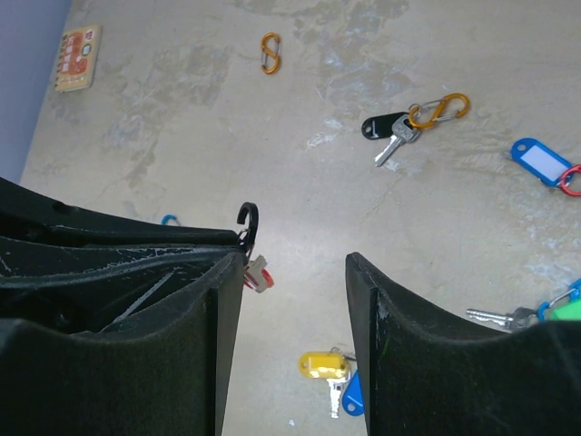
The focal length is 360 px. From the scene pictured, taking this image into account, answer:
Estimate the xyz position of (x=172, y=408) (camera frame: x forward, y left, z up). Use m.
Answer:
(0.069, 0.024, -0.036)

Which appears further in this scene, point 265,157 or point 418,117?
point 265,157

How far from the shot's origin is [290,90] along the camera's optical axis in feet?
1.291

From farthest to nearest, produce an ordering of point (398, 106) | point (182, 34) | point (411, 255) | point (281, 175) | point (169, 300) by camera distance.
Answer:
point (182, 34), point (281, 175), point (398, 106), point (411, 255), point (169, 300)

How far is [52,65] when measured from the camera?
644 mm

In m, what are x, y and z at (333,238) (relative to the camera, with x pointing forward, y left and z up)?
(0.345, -0.036, -0.015)

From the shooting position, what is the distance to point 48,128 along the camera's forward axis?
1.942 feet

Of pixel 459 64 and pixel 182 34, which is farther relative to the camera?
pixel 182 34

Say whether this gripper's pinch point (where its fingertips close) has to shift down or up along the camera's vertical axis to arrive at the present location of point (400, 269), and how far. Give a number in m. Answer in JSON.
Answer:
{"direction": "down", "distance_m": 0.025}

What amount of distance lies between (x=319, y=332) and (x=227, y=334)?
0.774ft

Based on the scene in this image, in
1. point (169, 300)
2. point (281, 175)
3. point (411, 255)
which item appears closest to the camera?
point (169, 300)

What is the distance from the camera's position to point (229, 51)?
0.442m

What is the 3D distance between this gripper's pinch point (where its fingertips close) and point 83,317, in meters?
0.096

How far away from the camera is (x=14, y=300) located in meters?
0.130

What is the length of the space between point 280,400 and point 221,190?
0.759 feet

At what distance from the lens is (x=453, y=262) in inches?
11.67

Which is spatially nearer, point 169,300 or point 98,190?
point 169,300

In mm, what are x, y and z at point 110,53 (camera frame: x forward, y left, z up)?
(550, 291, 265)

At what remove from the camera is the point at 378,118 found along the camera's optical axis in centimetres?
34.1

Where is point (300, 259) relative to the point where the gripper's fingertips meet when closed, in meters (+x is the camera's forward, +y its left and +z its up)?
(0.207, -0.005, -0.021)

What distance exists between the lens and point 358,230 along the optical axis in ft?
1.102

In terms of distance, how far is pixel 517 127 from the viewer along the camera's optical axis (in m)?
0.291

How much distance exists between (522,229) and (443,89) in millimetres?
141

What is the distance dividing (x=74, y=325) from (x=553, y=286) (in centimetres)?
30.9

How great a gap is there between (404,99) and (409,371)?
0.317 meters

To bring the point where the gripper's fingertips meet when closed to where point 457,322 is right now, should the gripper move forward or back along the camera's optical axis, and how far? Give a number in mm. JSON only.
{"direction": "back", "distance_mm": 73}

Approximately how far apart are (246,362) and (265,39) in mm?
363
